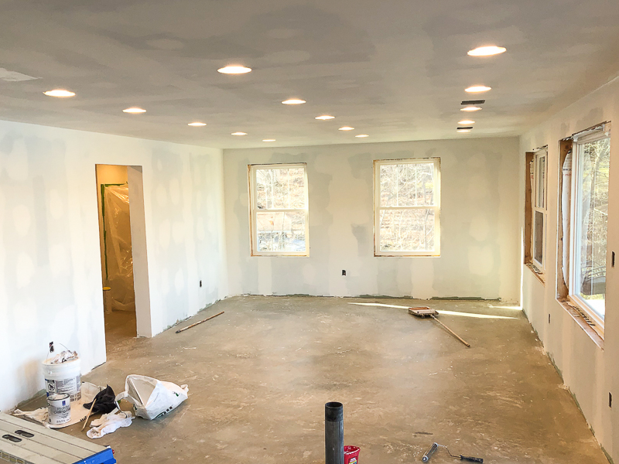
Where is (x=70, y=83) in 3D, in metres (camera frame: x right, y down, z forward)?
(-1.33, -0.83, 3.11)

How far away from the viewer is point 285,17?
1.99 meters

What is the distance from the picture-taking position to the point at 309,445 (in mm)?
3805

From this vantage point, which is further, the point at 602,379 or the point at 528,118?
the point at 528,118

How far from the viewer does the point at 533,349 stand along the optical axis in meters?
5.93

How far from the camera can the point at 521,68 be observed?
3.12 metres

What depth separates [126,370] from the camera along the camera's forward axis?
18.0 feet

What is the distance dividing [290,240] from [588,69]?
20.8ft

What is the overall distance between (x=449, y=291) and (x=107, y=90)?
21.2ft

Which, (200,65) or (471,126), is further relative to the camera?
(471,126)

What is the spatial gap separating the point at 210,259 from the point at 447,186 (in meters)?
3.74

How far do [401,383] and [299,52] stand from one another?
3377 millimetres

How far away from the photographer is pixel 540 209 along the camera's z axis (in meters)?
6.71

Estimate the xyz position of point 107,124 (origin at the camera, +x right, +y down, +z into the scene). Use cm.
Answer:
(-185, -98, 507)

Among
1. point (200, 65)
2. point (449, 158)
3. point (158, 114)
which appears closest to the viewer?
point (200, 65)

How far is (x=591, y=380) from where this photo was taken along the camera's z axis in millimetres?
3880

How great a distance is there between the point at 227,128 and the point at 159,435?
10.6 feet

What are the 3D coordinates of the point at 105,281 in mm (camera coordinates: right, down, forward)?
(-3089, 744, 8330)

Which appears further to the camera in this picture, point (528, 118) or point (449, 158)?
point (449, 158)

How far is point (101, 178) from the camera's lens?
8.20 m

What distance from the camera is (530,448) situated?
12.0 feet

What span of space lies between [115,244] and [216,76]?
5.64 meters

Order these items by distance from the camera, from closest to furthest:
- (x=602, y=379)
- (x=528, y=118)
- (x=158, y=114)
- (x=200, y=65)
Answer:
1. (x=200, y=65)
2. (x=602, y=379)
3. (x=158, y=114)
4. (x=528, y=118)
